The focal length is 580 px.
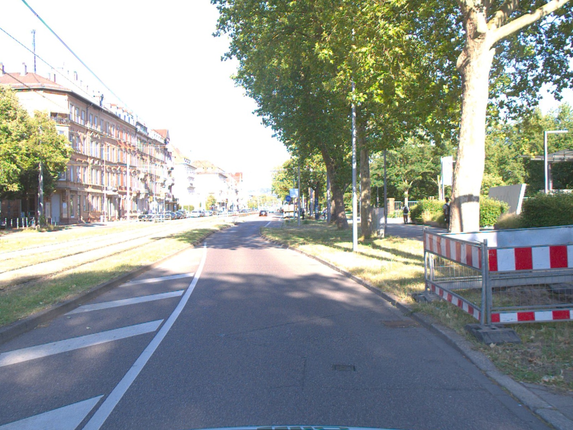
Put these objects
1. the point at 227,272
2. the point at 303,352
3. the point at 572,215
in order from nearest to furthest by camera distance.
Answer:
the point at 303,352 < the point at 227,272 < the point at 572,215

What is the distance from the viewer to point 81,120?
76.9m

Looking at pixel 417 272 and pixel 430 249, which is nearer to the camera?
pixel 430 249

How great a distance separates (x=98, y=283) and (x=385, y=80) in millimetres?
9507

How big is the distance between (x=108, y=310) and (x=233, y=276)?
5.74 meters

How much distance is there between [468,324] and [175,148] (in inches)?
2023

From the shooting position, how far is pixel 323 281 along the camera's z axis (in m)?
13.6

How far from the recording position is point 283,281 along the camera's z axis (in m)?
13.7

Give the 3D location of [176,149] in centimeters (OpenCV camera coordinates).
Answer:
(-1087, -608, 5651)

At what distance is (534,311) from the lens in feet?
26.6

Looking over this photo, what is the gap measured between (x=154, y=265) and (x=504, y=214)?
2301 cm

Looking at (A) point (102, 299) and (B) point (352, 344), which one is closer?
(B) point (352, 344)

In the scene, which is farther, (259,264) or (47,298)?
(259,264)

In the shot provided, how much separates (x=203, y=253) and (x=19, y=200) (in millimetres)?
51050

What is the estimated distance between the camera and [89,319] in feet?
28.1

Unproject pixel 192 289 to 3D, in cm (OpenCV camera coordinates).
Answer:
(-200, 151, 1221)

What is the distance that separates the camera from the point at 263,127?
38.7m

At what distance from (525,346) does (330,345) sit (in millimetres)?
2131

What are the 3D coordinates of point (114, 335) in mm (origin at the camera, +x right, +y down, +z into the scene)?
(-2234, 1485, 7446)

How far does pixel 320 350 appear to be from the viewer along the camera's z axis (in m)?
6.60

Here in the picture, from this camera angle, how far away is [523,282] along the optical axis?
372 inches

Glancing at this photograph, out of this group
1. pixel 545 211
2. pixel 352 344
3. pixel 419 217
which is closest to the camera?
pixel 352 344

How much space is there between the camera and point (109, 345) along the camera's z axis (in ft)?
22.4
